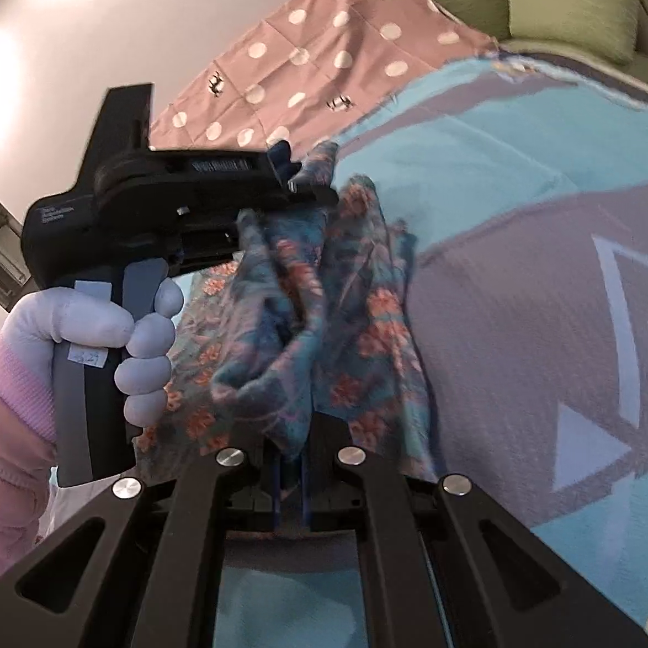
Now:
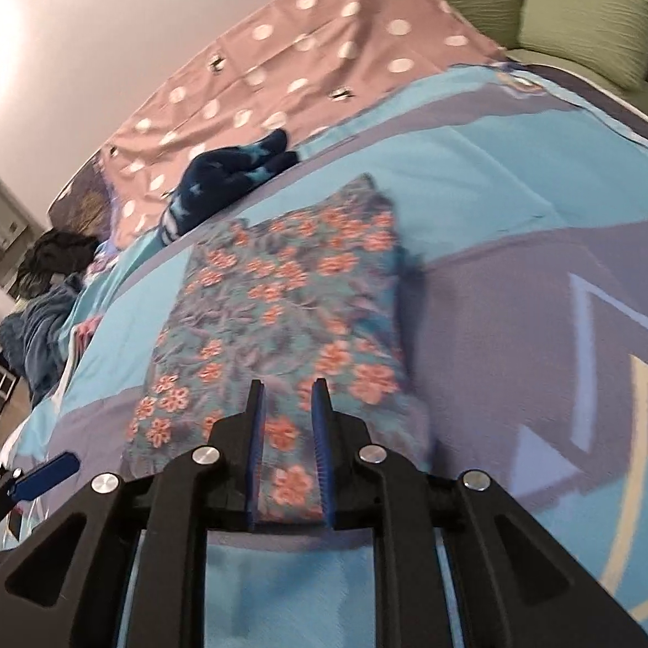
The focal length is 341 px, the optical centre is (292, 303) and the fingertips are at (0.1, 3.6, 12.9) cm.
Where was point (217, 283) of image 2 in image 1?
[219, 291]
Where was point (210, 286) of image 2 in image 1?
[213, 294]
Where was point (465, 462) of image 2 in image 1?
[498, 452]
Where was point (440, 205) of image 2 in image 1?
[445, 187]
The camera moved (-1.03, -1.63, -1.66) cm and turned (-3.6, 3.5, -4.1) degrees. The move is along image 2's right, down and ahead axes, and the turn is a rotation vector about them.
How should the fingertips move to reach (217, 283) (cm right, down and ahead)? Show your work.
In image 1: (219, 291)
Lens distortion: small
Without the rotation = (219, 291) rotated by (3.6, -3.5, 4.1) degrees = (198, 263)
Disparity in y = 263 - 283 = -20 px
Pixels from centre = 263 - 303 = -40 px
Depth = (focal length * move down - pixels from centre * move ahead) / disparity = (341 * (-1.63) - (-40) * (-1.66)) / (-20) = (-555.83 - 66.4) / (-20) = -622.23 / (-20) = 31.1 cm
Right of the camera ≈ -7.0 cm
Down from the camera ≈ -1.8 cm
From the fingertips = (right, down, depth) - fingertips = (-7.0, -1.8, 31.1) - (0.1, 3.6, 12.9) = (-7.1, -5.4, 18.2) cm
Between the fingers? no
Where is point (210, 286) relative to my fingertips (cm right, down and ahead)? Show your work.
In image 1: (213, 294)
Lens distortion: small
Without the rotation = (213, 294) rotated by (3.6, -3.5, 4.1) degrees = (192, 266)
Disparity in y = 266 - 286 = -20 px
Pixels from centre = 266 - 303 = -37 px
Depth = (focal length * move down - pixels from centre * move ahead) / disparity = (341 * (-1.63) - (-37) * (-1.66)) / (-20) = (-555.83 - 61.42) / (-20) = -617.25 / (-20) = 30.9 cm
Right of the camera ≈ -7.6 cm
Down from the camera ≈ -1.6 cm
From the fingertips = (right, down, depth) - fingertips = (-7.6, -1.6, 30.9) - (0.1, 3.6, 12.9) = (-7.7, -5.2, 18.0) cm
Between the fingers? no
